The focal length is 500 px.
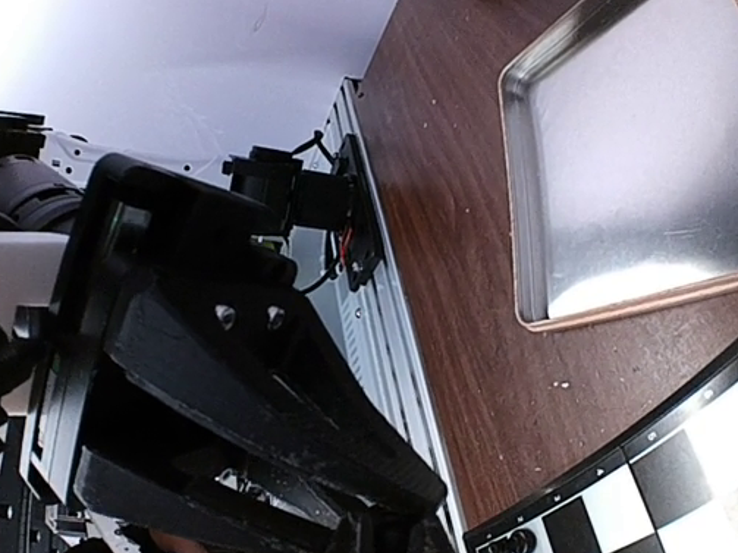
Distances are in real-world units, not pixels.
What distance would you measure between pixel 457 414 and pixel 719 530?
8.26 inches

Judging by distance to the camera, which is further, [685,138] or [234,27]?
[234,27]

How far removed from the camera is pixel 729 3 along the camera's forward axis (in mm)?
155

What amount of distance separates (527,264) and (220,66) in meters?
0.516

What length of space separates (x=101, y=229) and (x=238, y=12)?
54.1cm

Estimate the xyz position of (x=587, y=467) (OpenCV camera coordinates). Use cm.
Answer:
(9.8, 8.7, 20.0)

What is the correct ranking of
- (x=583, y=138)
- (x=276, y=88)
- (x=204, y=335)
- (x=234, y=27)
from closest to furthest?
1. (x=204, y=335)
2. (x=583, y=138)
3. (x=234, y=27)
4. (x=276, y=88)

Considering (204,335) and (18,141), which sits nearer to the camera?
(204,335)

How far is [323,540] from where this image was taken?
0.101m

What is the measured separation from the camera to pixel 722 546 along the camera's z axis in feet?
0.424

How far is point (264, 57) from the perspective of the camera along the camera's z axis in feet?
1.970

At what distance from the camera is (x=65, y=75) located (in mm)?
554

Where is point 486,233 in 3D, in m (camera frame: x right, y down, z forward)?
(0.078, -0.028, 0.325)

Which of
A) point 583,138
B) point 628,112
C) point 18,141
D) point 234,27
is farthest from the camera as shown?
point 234,27

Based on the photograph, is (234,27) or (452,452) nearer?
(452,452)

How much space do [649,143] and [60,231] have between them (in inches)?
9.47

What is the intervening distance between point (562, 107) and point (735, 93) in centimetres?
11.4

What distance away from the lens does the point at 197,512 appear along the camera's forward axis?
98 mm

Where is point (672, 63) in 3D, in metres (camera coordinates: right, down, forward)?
(0.142, -0.100, 0.189)

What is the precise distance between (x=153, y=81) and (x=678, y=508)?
27.53 inches

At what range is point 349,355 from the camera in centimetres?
51.8

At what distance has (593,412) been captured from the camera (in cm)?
22.2

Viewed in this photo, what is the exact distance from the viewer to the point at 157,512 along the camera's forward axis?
3.91 inches
